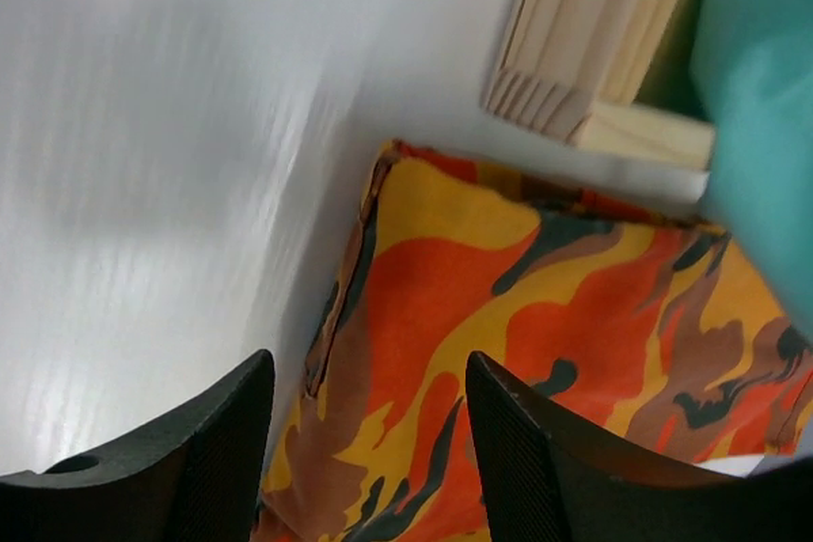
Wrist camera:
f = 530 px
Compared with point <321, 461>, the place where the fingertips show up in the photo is higher.
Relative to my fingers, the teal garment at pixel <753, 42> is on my right.
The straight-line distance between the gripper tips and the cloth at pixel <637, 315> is 18.1 cm.
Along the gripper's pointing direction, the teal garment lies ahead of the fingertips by 10.5 cm.
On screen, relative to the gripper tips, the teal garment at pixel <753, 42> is higher.
